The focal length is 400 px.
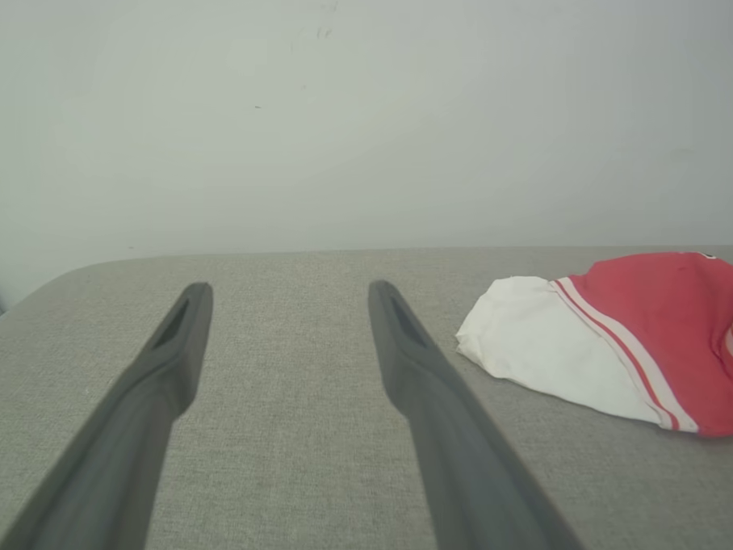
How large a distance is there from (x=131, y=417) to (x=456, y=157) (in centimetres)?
63.6

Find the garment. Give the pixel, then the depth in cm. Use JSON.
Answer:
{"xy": [646, 343], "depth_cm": 30.1}

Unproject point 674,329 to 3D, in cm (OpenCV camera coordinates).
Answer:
(21.8, 3.9, 31.0)

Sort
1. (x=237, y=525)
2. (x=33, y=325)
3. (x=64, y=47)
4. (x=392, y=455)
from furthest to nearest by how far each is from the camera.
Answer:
(x=64, y=47) > (x=33, y=325) > (x=392, y=455) > (x=237, y=525)

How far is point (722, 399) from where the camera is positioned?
257 millimetres

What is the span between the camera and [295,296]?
1.266ft

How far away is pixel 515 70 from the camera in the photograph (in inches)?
22.97

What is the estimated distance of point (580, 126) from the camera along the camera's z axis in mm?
627

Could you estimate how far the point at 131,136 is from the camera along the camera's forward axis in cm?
58.4

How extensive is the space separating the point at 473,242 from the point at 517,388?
0.453 m

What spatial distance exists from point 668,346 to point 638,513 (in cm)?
12.7

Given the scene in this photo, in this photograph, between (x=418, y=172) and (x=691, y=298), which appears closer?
(x=691, y=298)

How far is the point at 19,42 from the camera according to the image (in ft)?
1.649

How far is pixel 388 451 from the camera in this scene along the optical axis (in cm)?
23.9

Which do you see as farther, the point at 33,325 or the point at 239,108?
the point at 239,108

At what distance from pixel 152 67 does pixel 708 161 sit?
0.869 m

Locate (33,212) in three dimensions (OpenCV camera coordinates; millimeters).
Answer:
(-619, -116, 637)

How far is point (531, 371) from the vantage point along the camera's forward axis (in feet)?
0.969
